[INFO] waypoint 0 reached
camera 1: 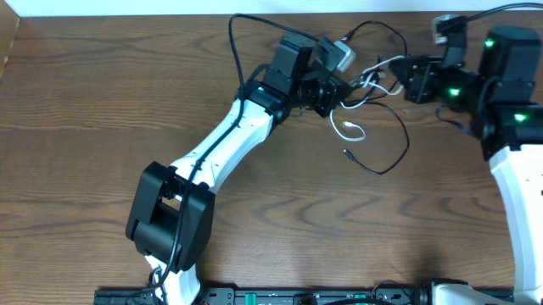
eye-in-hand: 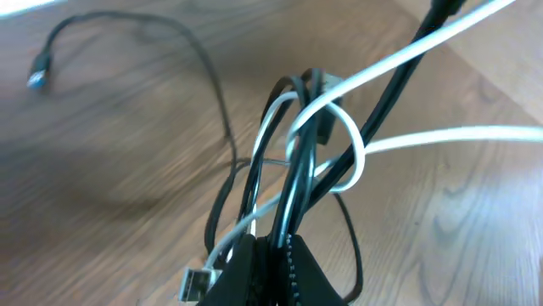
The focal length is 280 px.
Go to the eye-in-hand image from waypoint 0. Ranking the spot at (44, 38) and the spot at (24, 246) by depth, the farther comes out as the spot at (44, 38).
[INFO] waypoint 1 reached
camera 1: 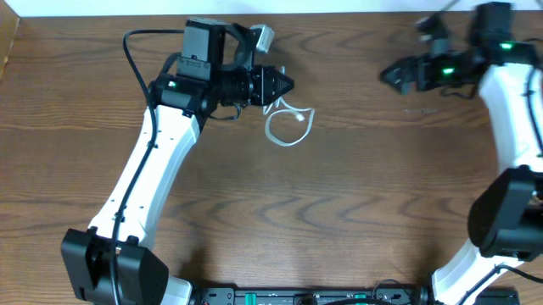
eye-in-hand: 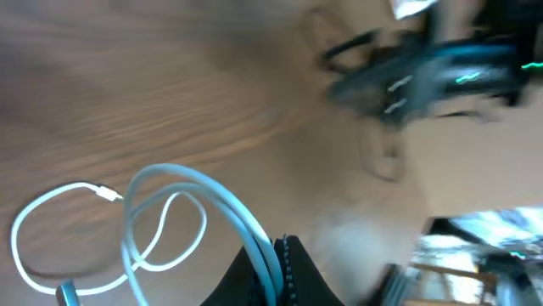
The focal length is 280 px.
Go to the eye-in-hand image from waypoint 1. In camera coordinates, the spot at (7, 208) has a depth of 24.3 centimetres.
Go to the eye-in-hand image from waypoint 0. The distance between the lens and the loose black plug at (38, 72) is 27.0 centimetres.
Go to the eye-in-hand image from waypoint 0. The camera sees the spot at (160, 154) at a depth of 28.0 centimetres.
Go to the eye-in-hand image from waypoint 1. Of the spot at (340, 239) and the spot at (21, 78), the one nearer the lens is the spot at (21, 78).
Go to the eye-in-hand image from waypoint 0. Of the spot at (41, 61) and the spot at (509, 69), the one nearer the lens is the spot at (41, 61).
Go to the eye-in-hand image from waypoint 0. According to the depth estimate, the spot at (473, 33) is 60.0 centimetres from the camera.
